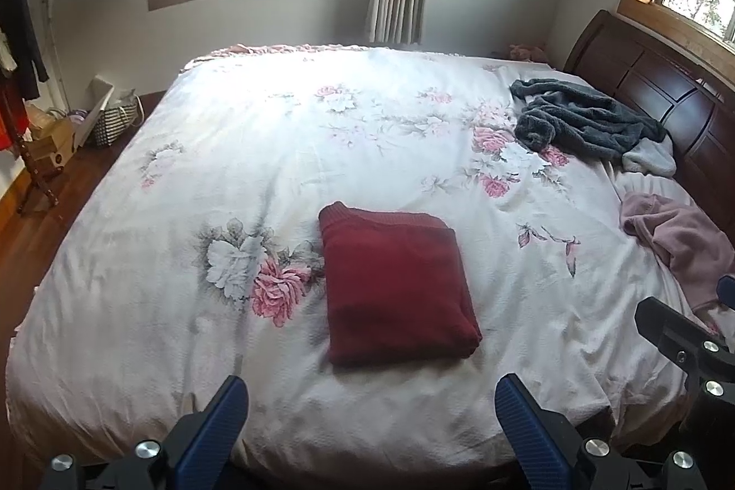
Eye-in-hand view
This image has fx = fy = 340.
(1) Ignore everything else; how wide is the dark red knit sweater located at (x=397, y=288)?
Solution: The width of the dark red knit sweater located at (x=397, y=288) is 23.9 cm.
